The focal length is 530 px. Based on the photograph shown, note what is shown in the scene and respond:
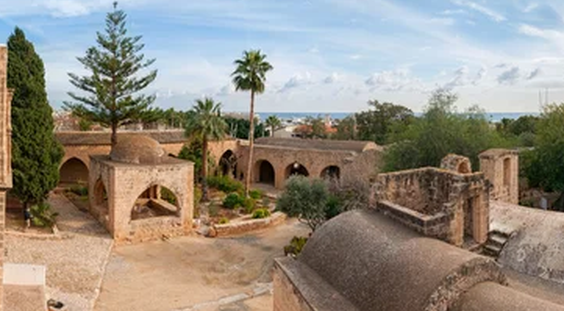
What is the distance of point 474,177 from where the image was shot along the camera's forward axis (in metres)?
10.4

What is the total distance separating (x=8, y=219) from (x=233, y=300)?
11728 mm

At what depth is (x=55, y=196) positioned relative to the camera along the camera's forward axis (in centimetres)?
2820

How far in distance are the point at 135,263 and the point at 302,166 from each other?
18644 mm

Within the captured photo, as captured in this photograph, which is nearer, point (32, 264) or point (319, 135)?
point (32, 264)

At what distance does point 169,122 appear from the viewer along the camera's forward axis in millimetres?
47935

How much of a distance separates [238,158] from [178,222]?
15959 millimetres

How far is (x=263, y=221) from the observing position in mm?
23432

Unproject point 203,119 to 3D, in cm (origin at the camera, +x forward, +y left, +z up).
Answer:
(2898, 418, 193)

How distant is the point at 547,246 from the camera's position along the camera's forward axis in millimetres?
10727

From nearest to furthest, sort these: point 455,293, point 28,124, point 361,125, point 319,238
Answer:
1. point 455,293
2. point 319,238
3. point 28,124
4. point 361,125

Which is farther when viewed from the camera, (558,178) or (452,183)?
(558,178)

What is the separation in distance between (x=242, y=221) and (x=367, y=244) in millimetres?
15574

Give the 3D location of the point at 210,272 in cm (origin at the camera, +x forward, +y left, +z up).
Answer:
(1783, 239, -395)

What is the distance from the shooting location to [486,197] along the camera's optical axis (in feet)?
35.9

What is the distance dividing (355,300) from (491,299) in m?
2.02

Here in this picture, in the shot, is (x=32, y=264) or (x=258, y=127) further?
(x=258, y=127)

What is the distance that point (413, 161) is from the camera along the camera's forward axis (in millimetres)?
23308

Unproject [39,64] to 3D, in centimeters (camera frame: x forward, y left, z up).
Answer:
(2269, 993, 372)

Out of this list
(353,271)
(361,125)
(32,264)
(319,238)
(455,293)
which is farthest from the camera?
(361,125)

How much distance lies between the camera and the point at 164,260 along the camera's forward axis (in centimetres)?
1917

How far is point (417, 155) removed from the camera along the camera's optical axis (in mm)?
23298

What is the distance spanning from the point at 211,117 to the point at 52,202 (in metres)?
8.90
